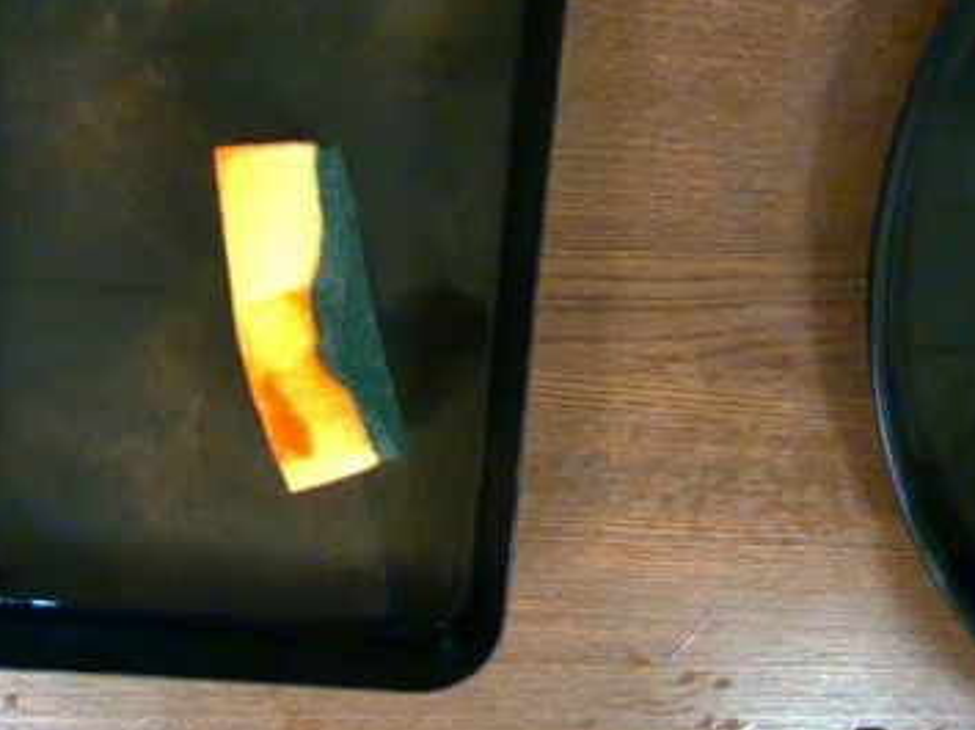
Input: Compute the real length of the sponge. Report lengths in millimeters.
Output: 89 mm
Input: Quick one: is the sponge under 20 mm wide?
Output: no
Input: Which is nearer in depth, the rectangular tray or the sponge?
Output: the sponge
